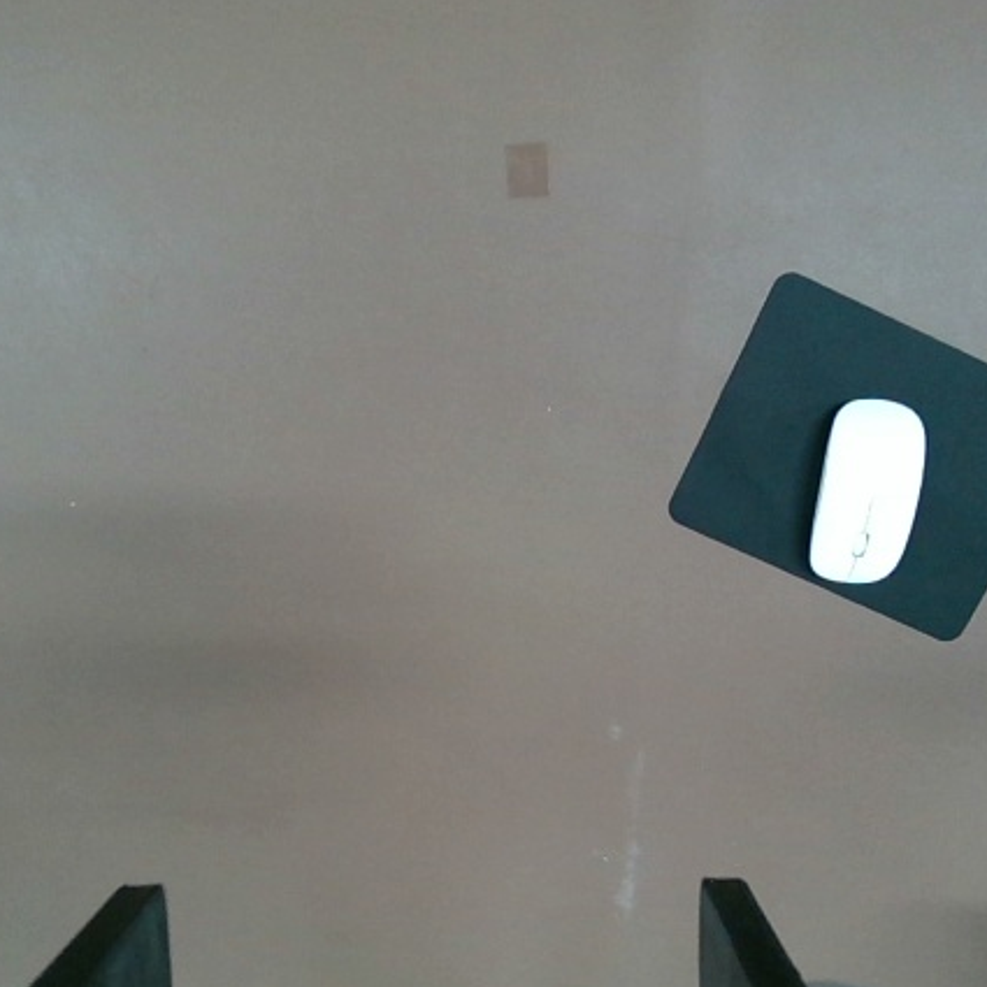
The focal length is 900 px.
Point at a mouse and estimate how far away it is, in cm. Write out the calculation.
Position in the image: (876, 437)
Edges: (853, 580), (885, 400)
Size in the image = √((885 − 853)² + (580 − 400)²) = 183 px
True size ≈ 10.9 cm
Distance from the camera = focal length × true size ÷ size in the image = 900 × 10.9 ÷ 183 = 53.6 cm
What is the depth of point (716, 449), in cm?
55.1
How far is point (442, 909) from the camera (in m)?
0.621
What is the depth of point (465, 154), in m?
0.519
